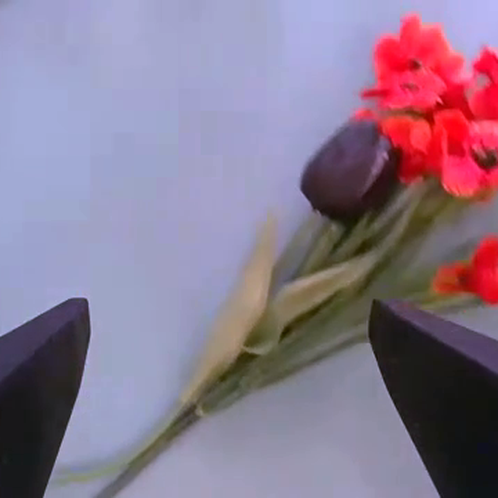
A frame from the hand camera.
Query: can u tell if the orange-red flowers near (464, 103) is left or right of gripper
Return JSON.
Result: {"result": "right"}
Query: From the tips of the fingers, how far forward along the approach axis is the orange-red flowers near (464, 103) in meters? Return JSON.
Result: {"result_m": 0.112}
